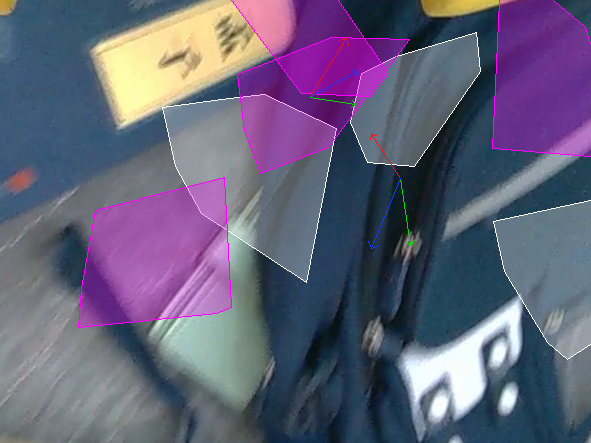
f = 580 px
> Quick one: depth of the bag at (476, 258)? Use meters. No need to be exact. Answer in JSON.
{"answer_m": 0.30}
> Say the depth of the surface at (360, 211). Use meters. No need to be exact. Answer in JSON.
{"answer_m": 0.24}
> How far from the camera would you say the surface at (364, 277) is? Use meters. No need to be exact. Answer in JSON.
{"answer_m": 0.26}
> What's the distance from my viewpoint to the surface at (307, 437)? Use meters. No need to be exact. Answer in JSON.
{"answer_m": 0.27}
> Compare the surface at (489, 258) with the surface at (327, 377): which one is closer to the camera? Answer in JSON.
{"answer": "surface at (327, 377)"}
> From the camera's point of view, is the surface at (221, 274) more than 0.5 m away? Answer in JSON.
{"answer": false}
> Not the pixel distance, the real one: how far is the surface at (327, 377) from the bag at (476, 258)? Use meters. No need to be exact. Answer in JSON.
{"answer_m": 0.10}
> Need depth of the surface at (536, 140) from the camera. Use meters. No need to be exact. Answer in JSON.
{"answer_m": 0.29}
